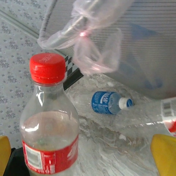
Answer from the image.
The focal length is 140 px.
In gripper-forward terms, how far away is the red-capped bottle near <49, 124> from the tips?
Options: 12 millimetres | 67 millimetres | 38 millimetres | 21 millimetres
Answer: 38 millimetres
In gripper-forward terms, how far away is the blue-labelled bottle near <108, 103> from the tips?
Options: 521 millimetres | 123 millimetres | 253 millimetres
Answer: 253 millimetres
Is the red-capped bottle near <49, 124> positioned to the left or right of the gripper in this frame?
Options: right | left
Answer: left
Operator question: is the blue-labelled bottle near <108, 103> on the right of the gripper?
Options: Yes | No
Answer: Yes
